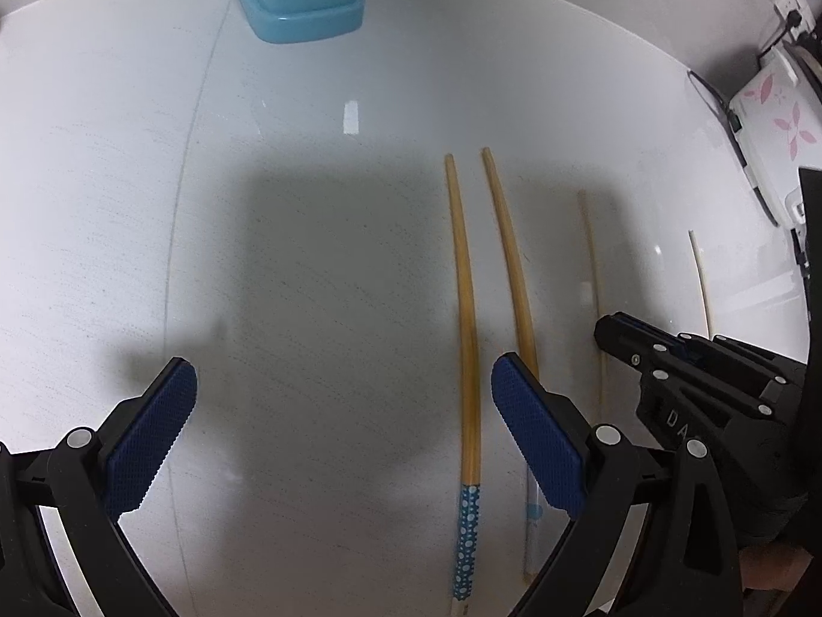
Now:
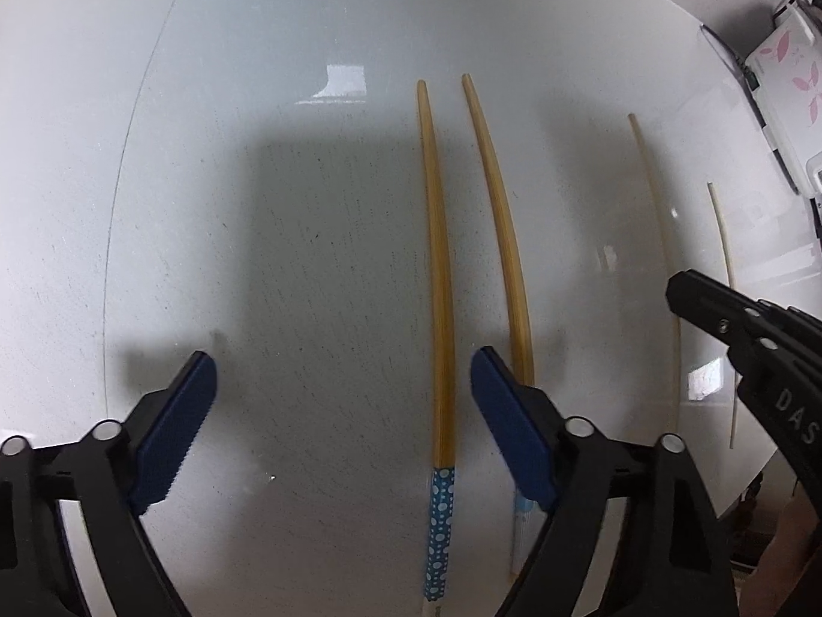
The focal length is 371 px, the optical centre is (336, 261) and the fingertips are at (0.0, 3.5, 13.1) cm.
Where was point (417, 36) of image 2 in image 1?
[438, 103]
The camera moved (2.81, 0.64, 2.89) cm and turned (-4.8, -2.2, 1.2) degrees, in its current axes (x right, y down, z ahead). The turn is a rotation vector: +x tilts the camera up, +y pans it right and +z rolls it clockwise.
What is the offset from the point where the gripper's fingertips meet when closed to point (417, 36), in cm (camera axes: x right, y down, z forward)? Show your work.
Match in image 1: (438, 103)
Lens distortion: large, but it mostly cancels out here
Without the rotation = (438, 103) rotated by (4.8, 2.2, -1.2) degrees = (454, 60)
Shift in x = 454 - 417 = 37 px
Pixels from centre = 454 - 336 = 118 px
Depth = (focal length · move right - pixels from centre · move ahead) / shift = (371 · 2.81 - 118 · 2.89) / 37 = (1042.51 - 341.02) / 37 = 701.49 / 37 = 19.0 cm
Right of the camera ≈ 4.8 cm
Down from the camera ≈ -13.5 cm
From the fingertips = (right, down, depth) - fingertips = (4.8, -13.5, 19.0) - (0.0, 3.5, 13.1) = (4.8, -17.0, 5.9) cm
Between the fingers? no
